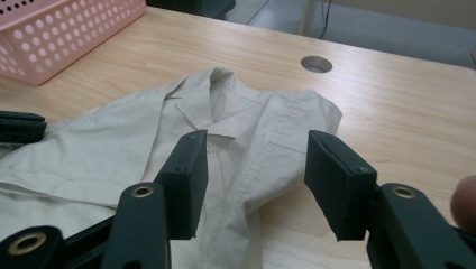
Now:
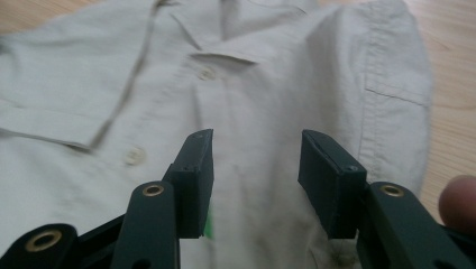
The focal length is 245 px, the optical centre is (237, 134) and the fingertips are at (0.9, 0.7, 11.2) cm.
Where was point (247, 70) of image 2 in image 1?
[230, 143]
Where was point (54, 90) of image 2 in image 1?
[94, 165]
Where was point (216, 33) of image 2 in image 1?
[208, 118]
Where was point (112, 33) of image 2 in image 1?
[134, 120]
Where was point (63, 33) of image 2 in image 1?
[97, 122]
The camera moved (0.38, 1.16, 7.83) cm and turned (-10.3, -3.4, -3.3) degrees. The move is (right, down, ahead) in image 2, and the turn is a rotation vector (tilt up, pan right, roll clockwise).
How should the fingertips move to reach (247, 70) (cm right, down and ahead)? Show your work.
In image 1: (230, 143)
Lens distortion: small
Corrected for the turn = (230, 143) rotated by (10.3, 3.4, 3.3) degrees = (245, 99)
Disparity in y = 99 - 70 = 29 px
Pixels from centre = 99 - 134 = -35 px
Depth = (focal length * move down - pixels from centre * move ahead) / disparity = (245 * 1.16 - (-35) * 7.83) / 29 = (284.2 - (-274.05)) / 29 = 558.25 / 29 = 19.2 cm
Right of the camera = (x - centre x) * depth / focal length = (247 - 237) * 19.2 / 245 = 0.8 cm
Down from the camera = (y - centre y) * depth / focal length = (70 - 134) * 19.2 / 245 = -5.0 cm
From the fingertips = (right, down, depth) - fingertips = (0.8, -5.0, 19.2) - (0.9, 0.7, 11.2) = (-0.1, -5.7, 8.0) cm
If I closed now, would that point be between the fingertips? no
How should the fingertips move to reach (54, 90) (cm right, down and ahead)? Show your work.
In image 1: (94, 165)
Lens distortion: small
Corrected for the turn = (94, 165) rotated by (10.3, 3.4, 3.3) degrees = (113, 113)
Disparity in x = 113 - 54 = 59 px
Pixels from centre = 113 - 237 = -124 px
Depth = (focal length * move right - pixels from centre * move ahead) / disparity = (245 * 0.38 - (-124) * 7.83) / 59 = (93.1 - (-970.92)) / 59 = 1064.02 / 59 = 18.0 cm
Right of the camera ~ -13.6 cm
Down from the camera ~ -3.3 cm
From the fingertips = (right, down, depth) - fingertips = (-13.6, -3.3, 18.0) - (0.9, 0.7, 11.2) = (-14.5, -4.0, 6.8) cm
If I closed now, would that point be between the fingertips? no
